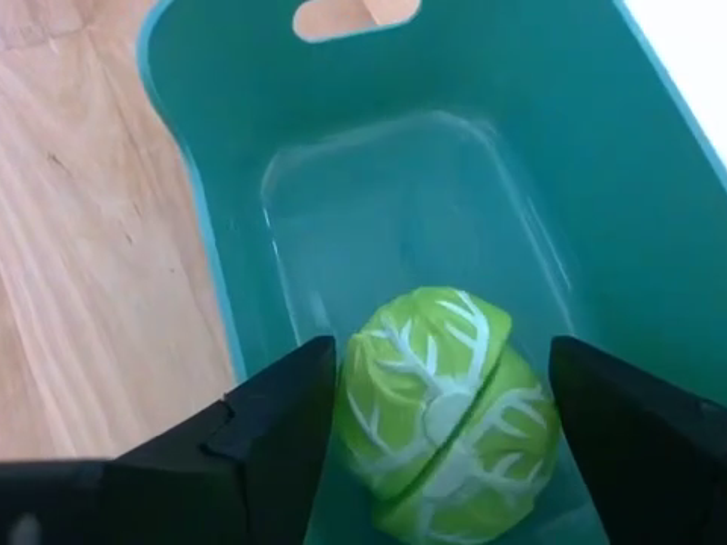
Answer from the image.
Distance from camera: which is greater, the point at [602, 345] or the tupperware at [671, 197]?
the point at [602, 345]
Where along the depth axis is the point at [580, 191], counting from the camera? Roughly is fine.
0.13 m
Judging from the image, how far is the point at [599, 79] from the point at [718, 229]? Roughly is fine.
0.05 m
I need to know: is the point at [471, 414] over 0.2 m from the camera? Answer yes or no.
no
